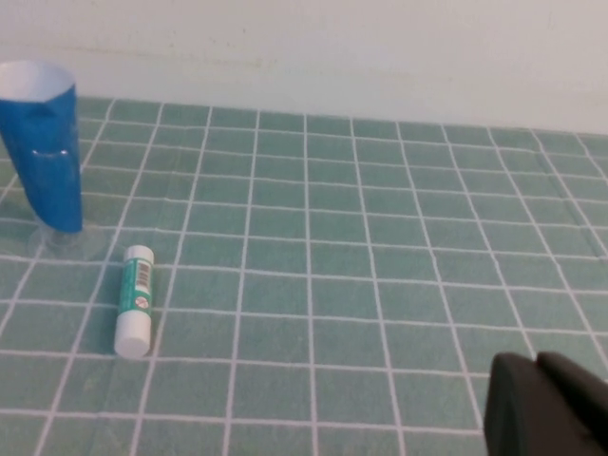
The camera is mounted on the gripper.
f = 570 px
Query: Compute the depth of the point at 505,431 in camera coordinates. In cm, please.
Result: approx. 10.0 cm
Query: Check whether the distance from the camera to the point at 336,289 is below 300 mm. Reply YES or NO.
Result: NO
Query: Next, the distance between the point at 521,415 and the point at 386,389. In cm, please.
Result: approx. 29.3 cm
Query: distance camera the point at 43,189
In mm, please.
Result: approx. 396 mm
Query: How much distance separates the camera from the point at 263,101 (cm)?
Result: approx. 63.1 cm
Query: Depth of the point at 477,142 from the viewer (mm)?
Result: approx. 629 mm
